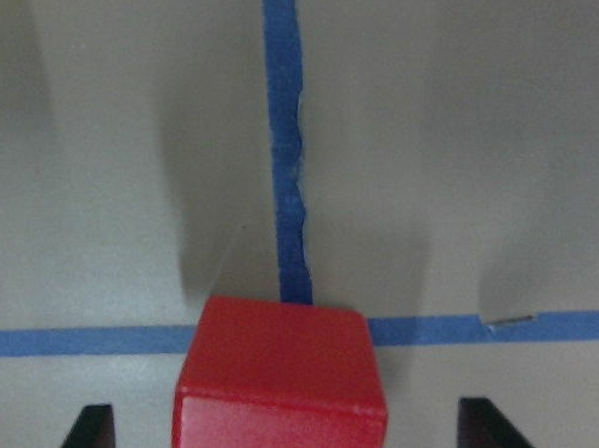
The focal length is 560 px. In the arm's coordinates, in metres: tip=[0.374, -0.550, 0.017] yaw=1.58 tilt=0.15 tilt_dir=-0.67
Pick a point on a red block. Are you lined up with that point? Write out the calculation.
Red block: at (282, 404)
Spot straight below the gripper: (282, 414)
Gap right in the image ≈ 0.001 m
Gap up in the image ≈ 0.020 m
Image right, in the arm's axes = (cos(yaw), sin(yaw)) = (cos(1.58), sin(1.58)) = (-0.009, 1.000)
Image up, in the arm's axes = (-sin(yaw), cos(yaw)) = (-1.000, -0.009)
Move = gap right × image right + gap up × image up = 0.001 × (-0.009, 1.000) + 0.020 × (-1.000, -0.009) = (-0.020, 0.001) m
New position = tip + move = (0.374, -0.550) + (-0.020, 0.001) = (0.354, -0.549) m
Distance to move = √((-0.020)² + 0.001²) = 0.02002 m
Lined up (within 0.02 m)? 0.02002 ≥ 0.02, so no
